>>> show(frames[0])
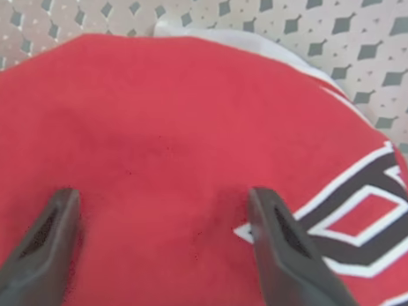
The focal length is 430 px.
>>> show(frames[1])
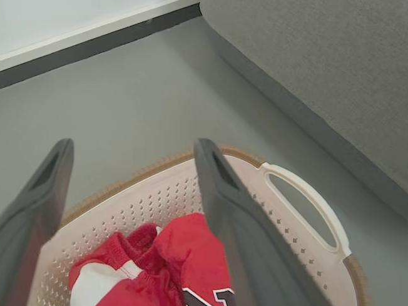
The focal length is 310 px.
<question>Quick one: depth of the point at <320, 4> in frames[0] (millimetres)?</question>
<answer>154 millimetres</answer>
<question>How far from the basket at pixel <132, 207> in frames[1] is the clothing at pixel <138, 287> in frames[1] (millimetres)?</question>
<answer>90 millimetres</answer>
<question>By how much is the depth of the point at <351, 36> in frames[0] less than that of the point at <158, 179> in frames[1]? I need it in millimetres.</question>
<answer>197 millimetres</answer>
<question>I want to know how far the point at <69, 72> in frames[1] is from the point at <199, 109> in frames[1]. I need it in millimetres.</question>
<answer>280 millimetres</answer>
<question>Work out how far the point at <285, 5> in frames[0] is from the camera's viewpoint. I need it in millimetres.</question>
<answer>161 millimetres</answer>
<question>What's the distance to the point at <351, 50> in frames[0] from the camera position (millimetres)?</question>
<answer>157 millimetres</answer>
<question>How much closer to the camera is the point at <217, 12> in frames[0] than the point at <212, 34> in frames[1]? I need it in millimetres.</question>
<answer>400 millimetres</answer>
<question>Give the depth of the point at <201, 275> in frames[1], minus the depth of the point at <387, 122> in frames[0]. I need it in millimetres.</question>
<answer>164 millimetres</answer>
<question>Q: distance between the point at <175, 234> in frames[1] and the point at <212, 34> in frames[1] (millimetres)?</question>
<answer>391 millimetres</answer>
